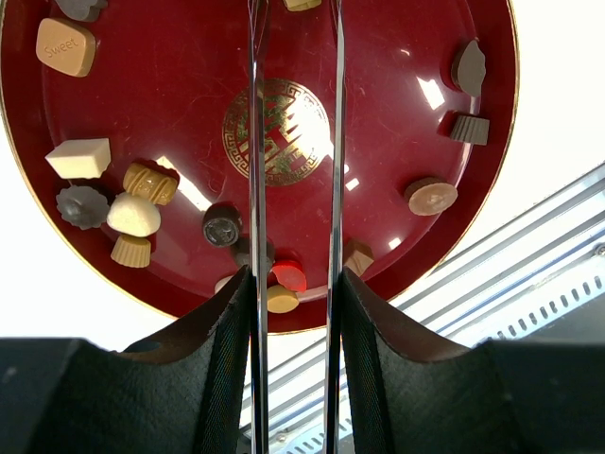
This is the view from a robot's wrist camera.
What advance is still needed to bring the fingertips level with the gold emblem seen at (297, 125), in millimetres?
126mm.

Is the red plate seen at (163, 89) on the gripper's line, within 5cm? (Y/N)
N.

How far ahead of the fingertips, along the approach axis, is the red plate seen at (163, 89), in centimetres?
12.8cm.

